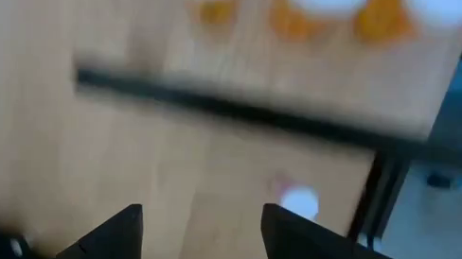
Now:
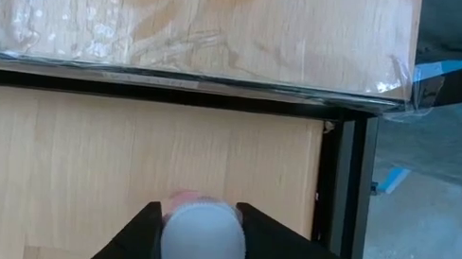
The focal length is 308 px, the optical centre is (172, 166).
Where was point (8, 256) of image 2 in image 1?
[187, 199]
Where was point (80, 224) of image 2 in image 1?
[227, 189]
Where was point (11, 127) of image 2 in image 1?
[199, 134]
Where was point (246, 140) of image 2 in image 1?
[328, 158]
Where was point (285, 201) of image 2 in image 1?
[344, 196]
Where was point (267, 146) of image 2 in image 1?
[340, 163]
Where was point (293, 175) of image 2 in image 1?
[353, 182]
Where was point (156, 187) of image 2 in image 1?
[271, 176]
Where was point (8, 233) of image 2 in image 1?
[189, 188]
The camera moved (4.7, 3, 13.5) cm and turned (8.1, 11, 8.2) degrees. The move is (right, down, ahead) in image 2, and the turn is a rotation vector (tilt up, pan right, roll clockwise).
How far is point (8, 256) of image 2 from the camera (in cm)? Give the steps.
Match in image 1: (187, 199)
Lens distortion: small
Corrected for the turn = (187, 199) rotated by (-8.1, -11, -8.2) degrees = (135, 246)
Shift in x = 135 − 8 = 127 px
Pixels from centre = 135 − 172 = -37 px
Depth = (focal length × move right − pixels from centre × move ahead) ÷ shift = (308 × 4.7 − (-37) × 13.5) ÷ 127 = (1447.6 − (-499.5)) ÷ 127 = 1947.1 ÷ 127 = 15.3 cm
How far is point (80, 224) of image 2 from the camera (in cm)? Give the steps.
Match in image 1: (227, 189)
Lens distortion: small
Corrected for the turn = (227, 189) rotated by (-8.1, -11, -8.2) degrees = (174, 229)
Shift in x = 174 − 80 = 94 px
Pixels from centre = 174 − 172 = 2 px
Depth = (focal length × move right − pixels from centre × move ahead) ÷ shift = (308 × 4.7 − 2 × 13.5) ÷ 94 = (1447.6 − 27) ÷ 94 = 1420.6 ÷ 94 = 15.1 cm
